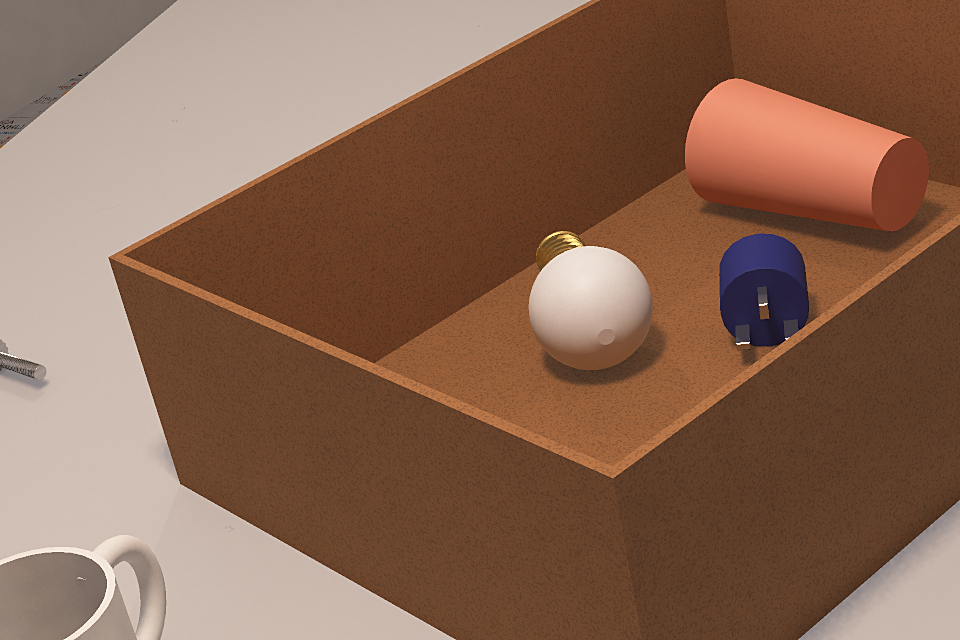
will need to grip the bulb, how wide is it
0.056 metres
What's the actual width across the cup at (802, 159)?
0.055 metres
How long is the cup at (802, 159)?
0.122 metres
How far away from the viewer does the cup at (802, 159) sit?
0.927 metres
